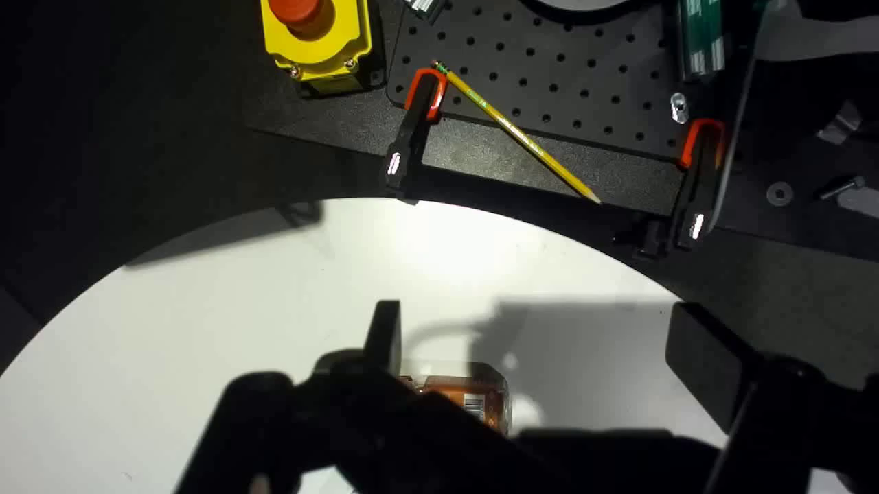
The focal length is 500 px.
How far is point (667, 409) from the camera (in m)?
0.454
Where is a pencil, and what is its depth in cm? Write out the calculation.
Location: (518, 132)
Edges: (433, 62), (598, 203)
Size in the image = sqrt((598 - 433)**2 + (203 - 62)**2) = 217 px
Physical size ~ 17.6 cm
Depth = focal length * physical size / size in the image = 500 * 17.6 / 217 = 40.6 cm
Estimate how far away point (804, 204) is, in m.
0.385
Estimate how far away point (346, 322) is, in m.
0.487
